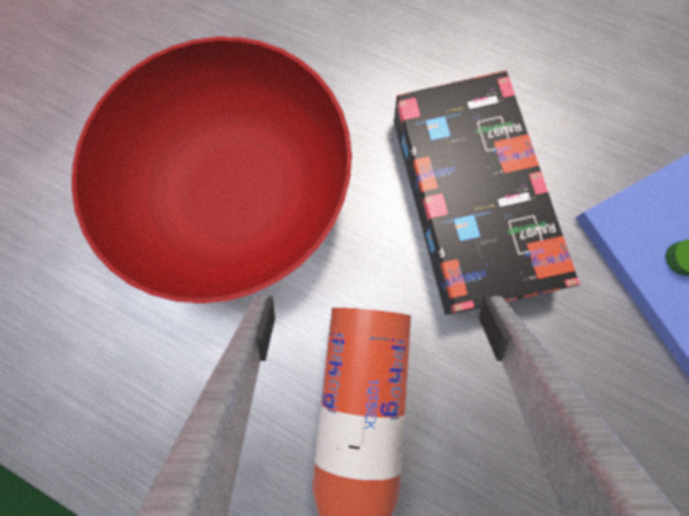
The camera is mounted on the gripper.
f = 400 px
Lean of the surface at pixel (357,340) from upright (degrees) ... 75°
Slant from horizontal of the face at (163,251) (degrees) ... 41°
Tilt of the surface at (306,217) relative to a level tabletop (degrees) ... 37°
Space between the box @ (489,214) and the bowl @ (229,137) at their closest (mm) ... 40 millimetres
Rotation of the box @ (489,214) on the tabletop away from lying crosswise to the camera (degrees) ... 78°
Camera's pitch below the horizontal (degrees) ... 78°
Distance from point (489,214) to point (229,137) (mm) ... 193 millimetres
